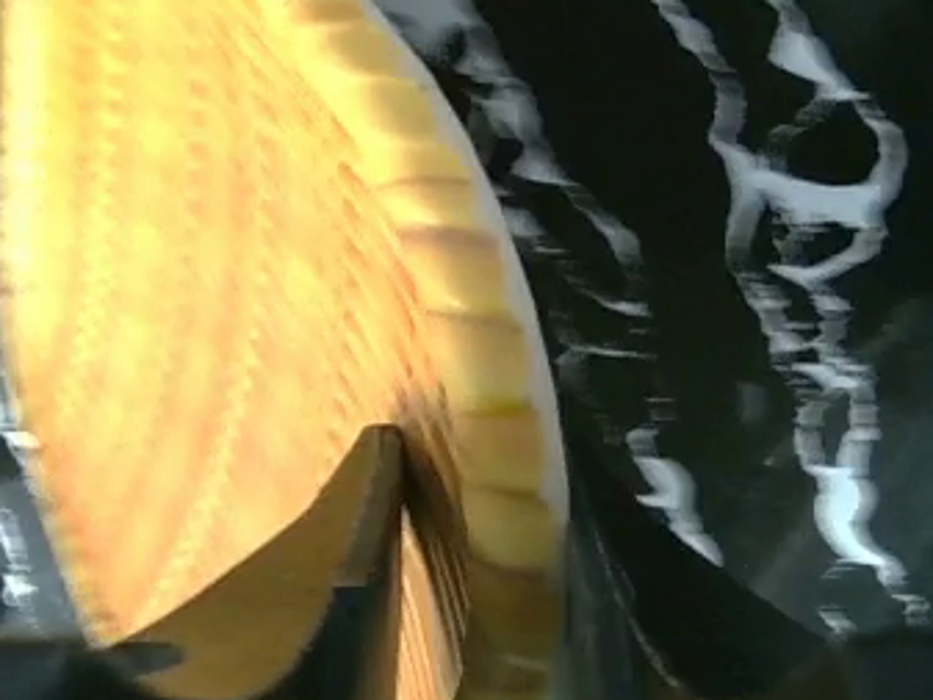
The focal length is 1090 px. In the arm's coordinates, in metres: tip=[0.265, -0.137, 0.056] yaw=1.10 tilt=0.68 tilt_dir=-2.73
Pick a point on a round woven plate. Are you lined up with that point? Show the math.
Round woven plate: at (256, 258)
Where the gripper would land, going straight down: (638, 311)
Error right in the picture ≈ -0.063 m
Error up in the picture ≈ 0.005 m
Picture right, in the arm's axes = (cos(yaw), sin(yaw)) = (cos(1.10), sin(1.10)) = (0.454, 0.891)
Picture up, in the arm's axes = (-sin(yaw), cos(yaw)) = (-0.891, 0.454)
Move = error right · picture right + error up · picture up = -0.063 · (0.454, 0.891) + 0.005 · (-0.891, 0.454) = (-0.033, -0.054) m
Target = tip + move = (0.265, -0.137) + (-0.033, -0.054) = (0.232, -0.191) m
Distance to move = √((-0.033)² + (-0.054)²) = 0.063 m
Lined up (within 0.02 m)? 0.063 ≥ 0.02, so no
